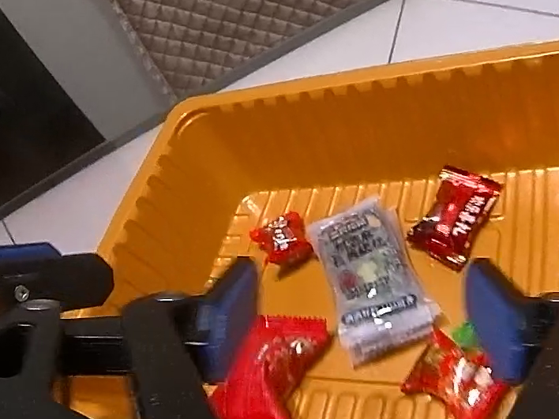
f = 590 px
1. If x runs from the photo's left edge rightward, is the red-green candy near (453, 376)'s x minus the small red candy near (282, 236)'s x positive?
yes
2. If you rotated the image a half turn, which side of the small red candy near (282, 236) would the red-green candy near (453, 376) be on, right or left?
left
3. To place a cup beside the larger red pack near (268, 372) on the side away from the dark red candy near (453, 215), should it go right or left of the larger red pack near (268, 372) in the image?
left
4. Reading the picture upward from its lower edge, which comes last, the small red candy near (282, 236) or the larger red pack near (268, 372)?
the small red candy
